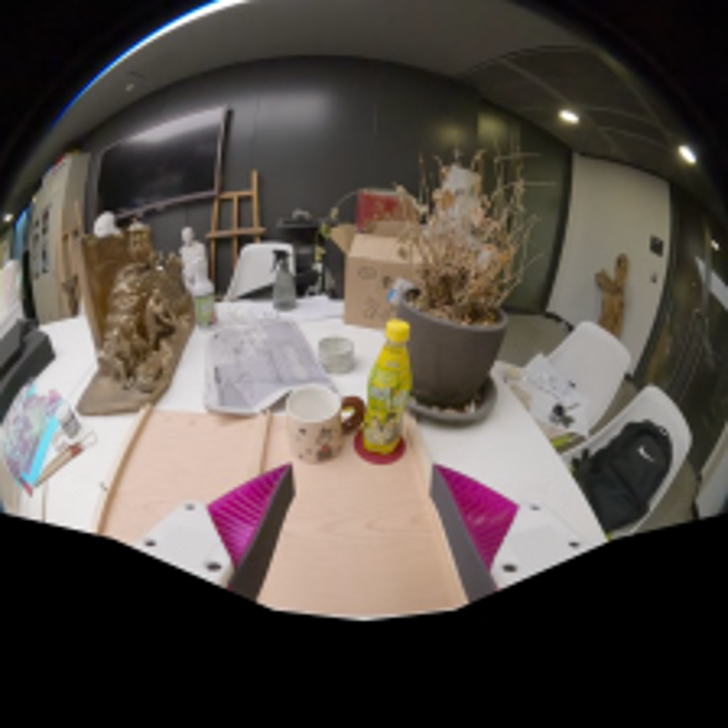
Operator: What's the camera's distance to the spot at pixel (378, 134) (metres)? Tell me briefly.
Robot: Depth: 1.857 m.
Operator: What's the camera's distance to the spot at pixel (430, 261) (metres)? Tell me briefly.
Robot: Depth: 0.489 m.
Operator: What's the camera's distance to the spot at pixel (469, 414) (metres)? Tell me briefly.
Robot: Depth: 0.514 m.
